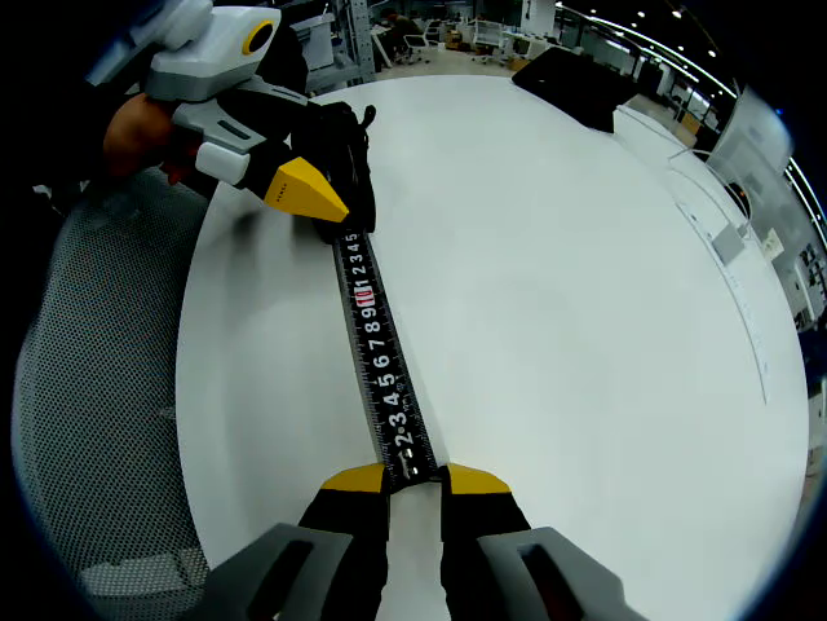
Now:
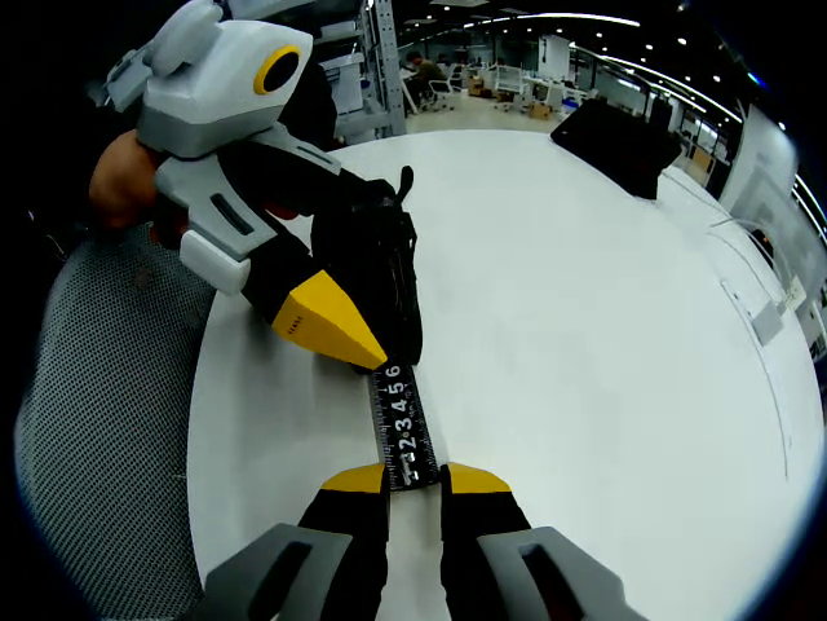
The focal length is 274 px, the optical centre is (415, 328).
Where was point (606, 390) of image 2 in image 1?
[541, 255]
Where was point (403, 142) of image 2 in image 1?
[369, 88]
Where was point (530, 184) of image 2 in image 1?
[483, 114]
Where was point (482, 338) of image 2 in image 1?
[426, 215]
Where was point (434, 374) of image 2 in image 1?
[385, 241]
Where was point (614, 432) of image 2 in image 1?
[552, 289]
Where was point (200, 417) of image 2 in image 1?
[191, 313]
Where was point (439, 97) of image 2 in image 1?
[415, 51]
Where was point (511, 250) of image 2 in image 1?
[456, 158]
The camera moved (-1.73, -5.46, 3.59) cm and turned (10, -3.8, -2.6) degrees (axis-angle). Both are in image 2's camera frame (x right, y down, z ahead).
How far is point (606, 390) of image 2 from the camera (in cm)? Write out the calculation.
Match in image 1: (541, 255)
Lens distortion: too large to triangulate
Depth ≈ 13.7 cm
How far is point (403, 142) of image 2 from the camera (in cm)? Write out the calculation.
Match in image 1: (369, 88)
Lens distortion: too large to triangulate
Depth ≈ 38.6 cm
